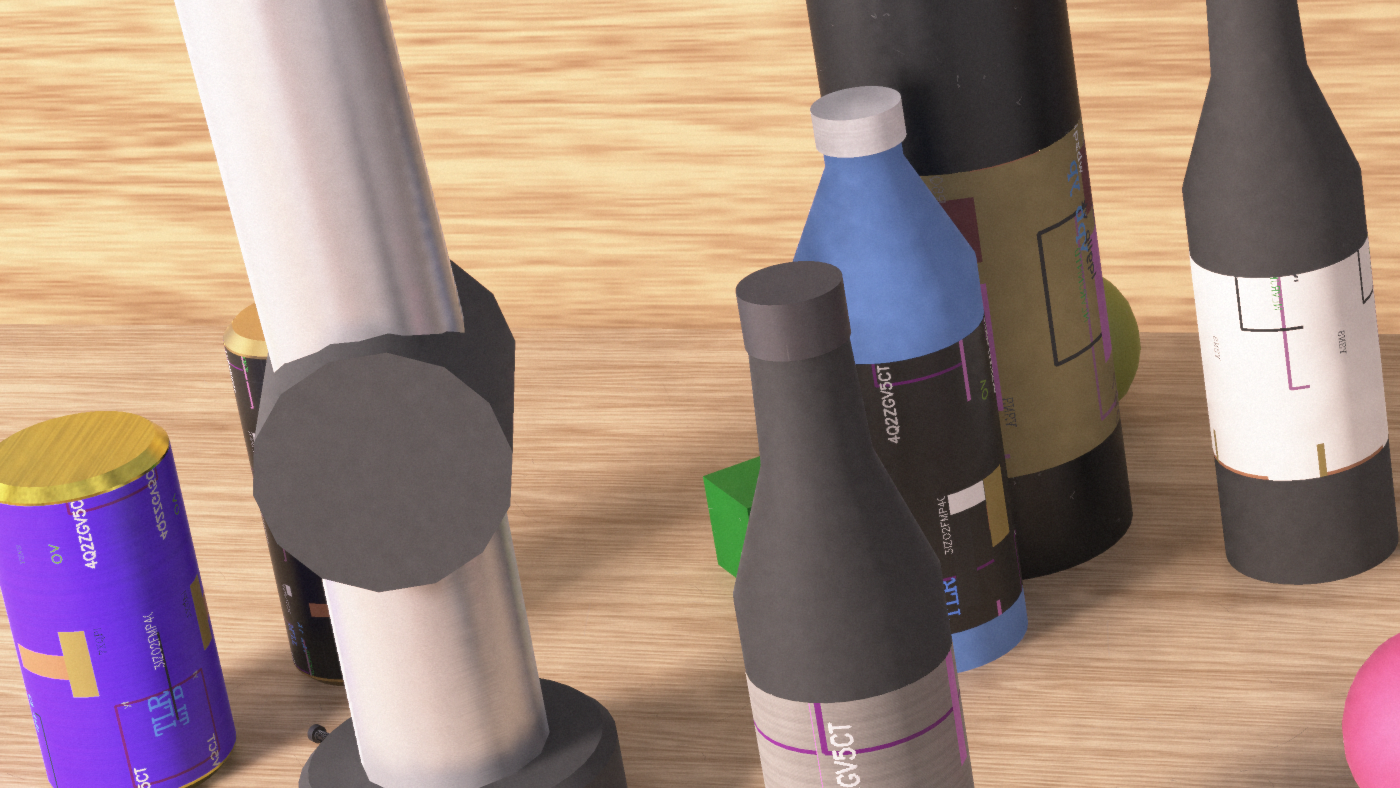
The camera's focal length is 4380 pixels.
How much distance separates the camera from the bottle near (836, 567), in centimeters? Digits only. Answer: 122
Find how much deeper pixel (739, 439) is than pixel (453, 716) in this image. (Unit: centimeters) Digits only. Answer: 31
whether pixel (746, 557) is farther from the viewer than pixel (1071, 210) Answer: No
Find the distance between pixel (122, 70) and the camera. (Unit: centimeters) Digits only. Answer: 208
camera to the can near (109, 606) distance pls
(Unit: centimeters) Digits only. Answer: 145
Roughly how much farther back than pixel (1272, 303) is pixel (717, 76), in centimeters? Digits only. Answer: 51
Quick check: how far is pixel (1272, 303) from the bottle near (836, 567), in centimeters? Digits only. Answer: 29
